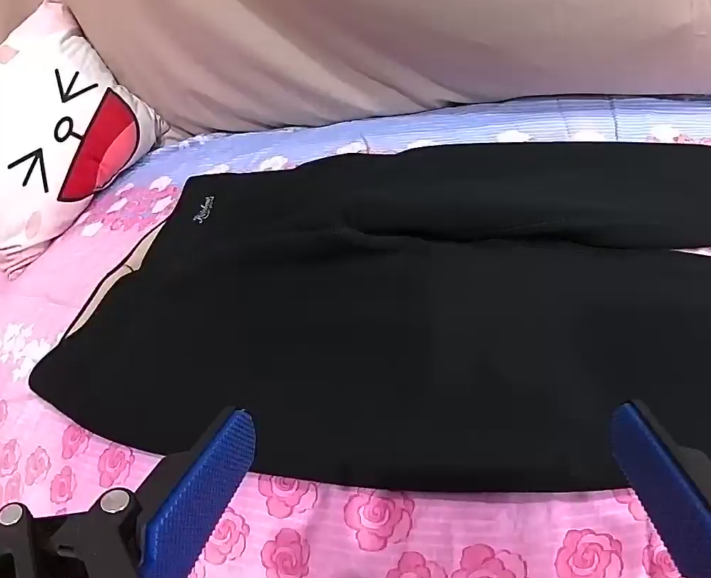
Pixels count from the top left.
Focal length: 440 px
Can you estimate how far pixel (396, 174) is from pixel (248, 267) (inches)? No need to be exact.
6
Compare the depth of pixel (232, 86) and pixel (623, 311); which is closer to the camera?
pixel (623, 311)
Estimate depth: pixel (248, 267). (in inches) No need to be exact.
14
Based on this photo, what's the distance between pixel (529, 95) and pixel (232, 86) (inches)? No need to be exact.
16
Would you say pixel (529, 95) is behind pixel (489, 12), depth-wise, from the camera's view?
yes
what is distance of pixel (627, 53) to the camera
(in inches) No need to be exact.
15
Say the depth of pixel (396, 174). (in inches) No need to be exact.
16
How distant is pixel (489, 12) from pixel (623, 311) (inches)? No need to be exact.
13
